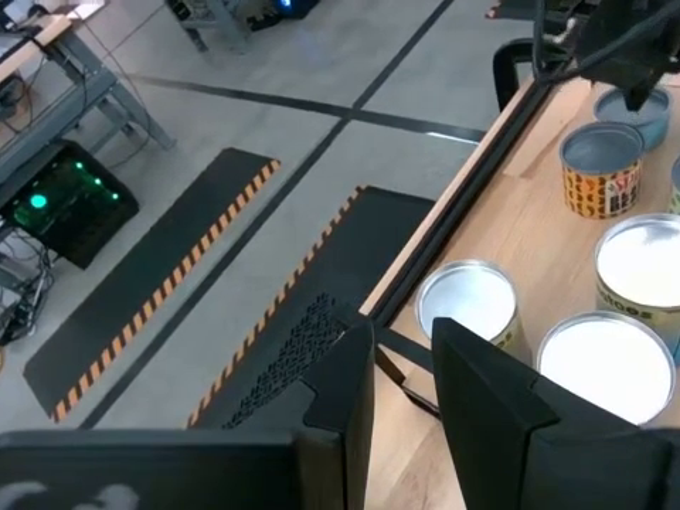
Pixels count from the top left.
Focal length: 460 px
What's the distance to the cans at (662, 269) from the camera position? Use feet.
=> 0.9
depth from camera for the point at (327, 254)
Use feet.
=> 5.7
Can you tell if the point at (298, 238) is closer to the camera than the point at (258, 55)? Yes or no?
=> yes
